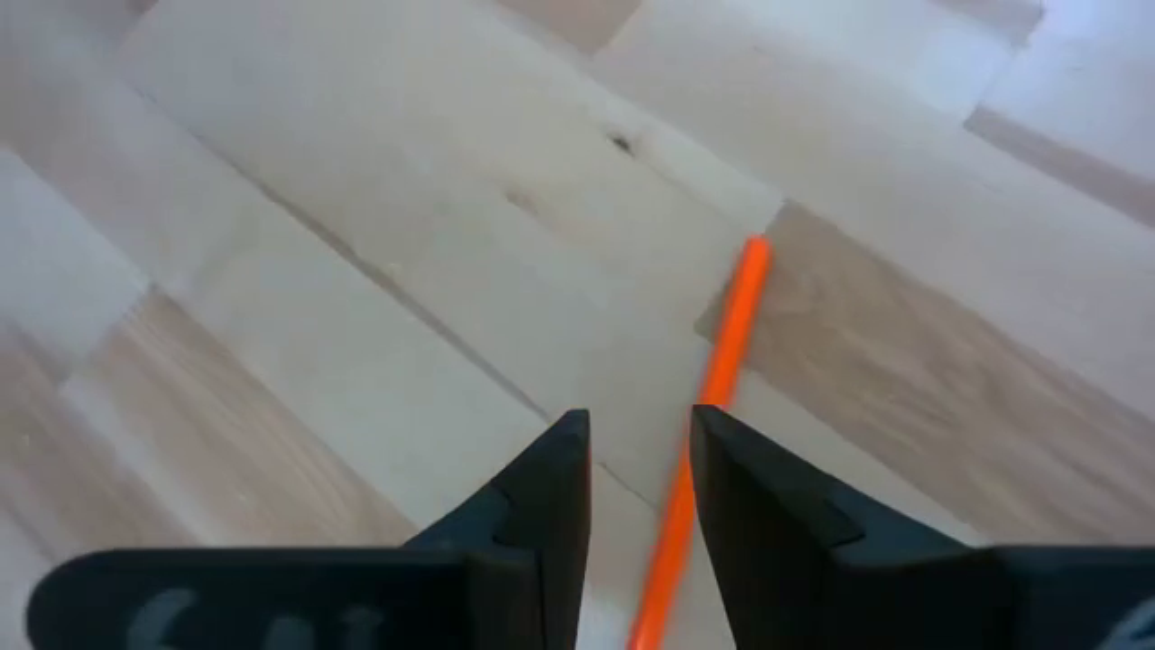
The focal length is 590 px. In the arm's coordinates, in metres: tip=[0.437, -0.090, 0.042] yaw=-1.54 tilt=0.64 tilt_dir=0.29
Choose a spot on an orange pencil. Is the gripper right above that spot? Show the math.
Orange pencil: pixel (668, 562)
Going straight down, the gripper lands at: (656, 450)
Error right in the image ≈ 0.002 m
Error up in the image ≈ -0.028 m
Image right, in the arm's axes = (cos(yaw), sin(yaw)) = (cos(-1.54), sin(-1.54)) = (0.031, -1.000)
Image up, in the arm's axes = (-sin(yaw), cos(yaw)) = (1.000, 0.031)
Move = error right × image right + error up × image up = 0.002 × (0.031, -1.000) + (-0.028) × (1.000, 0.031) = (-0.028, -0.003) m
Target = tip + move = (0.437, -0.090) + (-0.028, -0.003) = (0.409, -0.093) m
Distance to move = √((-0.028)² + (-0.003)²) = 0.028 m
Lined up (within 0.02 m)? 0.028 ≥ 0.02, so no
